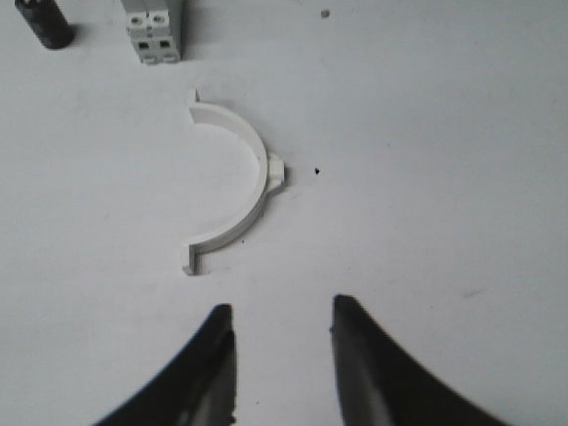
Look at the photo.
the point at (323, 26) depth from viewpoint - 43 centimetres.
farther from lens, the point at (83, 357) or the point at (284, 139) - The point at (284, 139).
closer to viewer the point at (523, 16) vs the point at (512, 224) - The point at (512, 224).
the point at (26, 254) range from camera - 34 centimetres.
sensor-to-point at (408, 120) distance - 39 centimetres.
est. distance the point at (523, 16) to the point at (83, 357) - 45 centimetres.
